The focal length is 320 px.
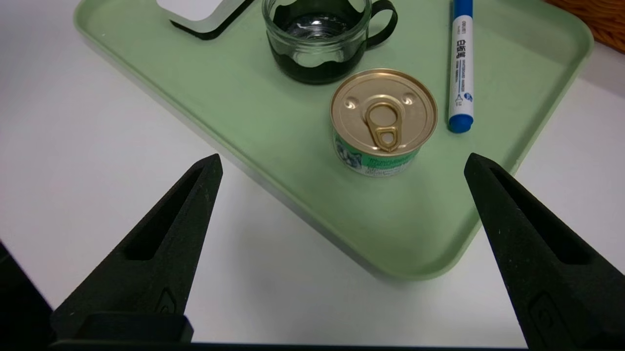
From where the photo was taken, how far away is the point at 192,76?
10.26 inches

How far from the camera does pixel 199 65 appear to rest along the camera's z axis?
26.5 centimetres

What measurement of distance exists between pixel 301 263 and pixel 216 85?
158 millimetres

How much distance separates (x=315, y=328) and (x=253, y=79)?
189 millimetres

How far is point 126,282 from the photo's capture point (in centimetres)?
6.6

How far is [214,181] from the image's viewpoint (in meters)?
0.114

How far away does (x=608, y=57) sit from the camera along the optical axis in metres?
0.256

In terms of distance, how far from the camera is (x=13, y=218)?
8.57 inches

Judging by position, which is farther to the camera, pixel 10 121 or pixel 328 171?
pixel 10 121

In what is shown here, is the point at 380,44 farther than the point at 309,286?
Yes

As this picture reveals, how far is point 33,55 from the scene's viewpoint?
28.0 centimetres

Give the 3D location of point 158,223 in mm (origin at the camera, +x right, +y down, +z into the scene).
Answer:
(-42, 12, 86)

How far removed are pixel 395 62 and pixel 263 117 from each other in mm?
117

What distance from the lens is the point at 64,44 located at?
11.16 inches

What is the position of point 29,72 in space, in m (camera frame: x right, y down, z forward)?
(-0.247, -0.091, 0.271)

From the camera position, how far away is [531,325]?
0.077 m

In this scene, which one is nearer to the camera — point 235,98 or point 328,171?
point 328,171

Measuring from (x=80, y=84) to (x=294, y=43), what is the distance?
7.61 inches

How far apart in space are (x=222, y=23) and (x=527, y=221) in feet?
0.929

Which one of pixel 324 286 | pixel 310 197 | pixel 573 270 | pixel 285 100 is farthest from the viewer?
pixel 285 100

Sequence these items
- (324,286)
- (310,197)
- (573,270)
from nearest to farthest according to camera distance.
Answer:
(573,270)
(324,286)
(310,197)

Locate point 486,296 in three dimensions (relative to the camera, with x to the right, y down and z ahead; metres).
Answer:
(0.101, 0.070, 0.186)

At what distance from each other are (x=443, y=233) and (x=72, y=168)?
0.266m
